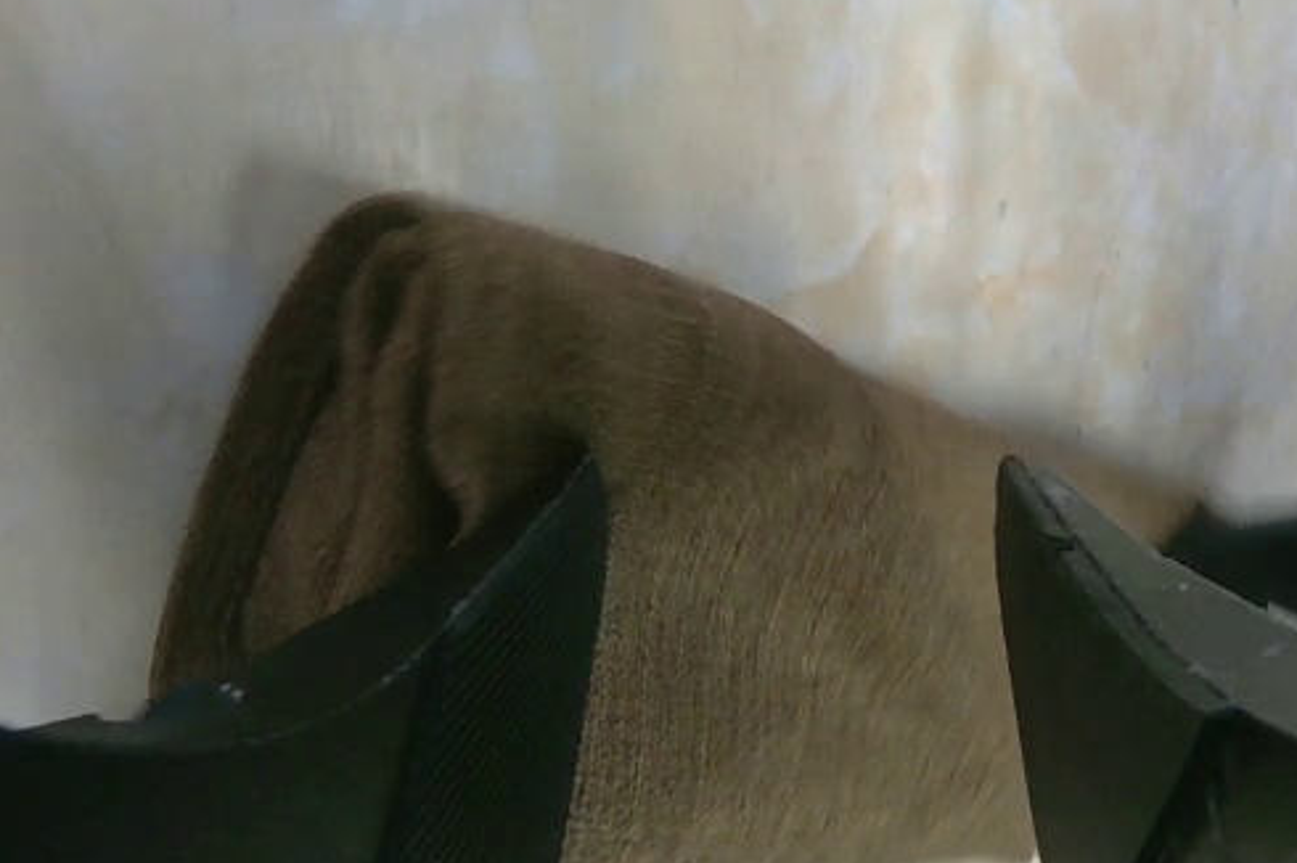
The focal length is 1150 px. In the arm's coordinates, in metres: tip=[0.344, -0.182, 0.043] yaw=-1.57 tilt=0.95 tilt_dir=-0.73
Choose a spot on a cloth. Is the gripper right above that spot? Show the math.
Cloth: pixel (480, 350)
Going straight down, the gripper lands at: (720, 457)
Offset right in the image ≈ -0.036 m
Offset up in the image ≈ 0.021 m
Image right, in the arm's axes = (cos(yaw), sin(yaw)) = (cos(-1.57), sin(-1.57)) = (0.001, -1.000)
Image up, in the arm's axes = (-sin(yaw), cos(yaw)) = (1.000, 0.001)
Move = offset right * image right + offset up * image up = -0.036 * (0.001, -1.000) + 0.021 * (1.000, 0.001) = (0.021, 0.036) m
Goal = tip + move = (0.344, -0.182) + (0.021, 0.036) = (0.365, -0.146) m
Distance to move = sqrt(0.021^2 + 0.036^2) = 0.042 m
Lined up (within 0.02 m)? 0.042 >= 0.02, so no
